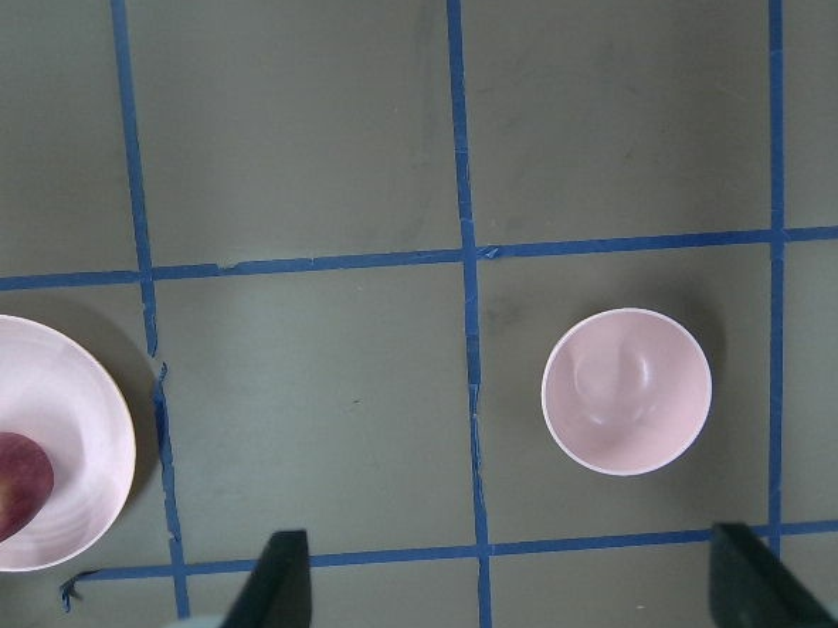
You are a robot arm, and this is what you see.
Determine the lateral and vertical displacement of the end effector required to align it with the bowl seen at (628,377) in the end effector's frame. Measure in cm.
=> It's 11.8 cm to the right and 3.5 cm down.
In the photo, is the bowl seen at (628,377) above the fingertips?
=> Yes.
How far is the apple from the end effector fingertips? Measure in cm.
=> The apple is 45.0 cm away.
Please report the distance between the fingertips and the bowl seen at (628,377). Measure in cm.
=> It measures 37.1 cm.
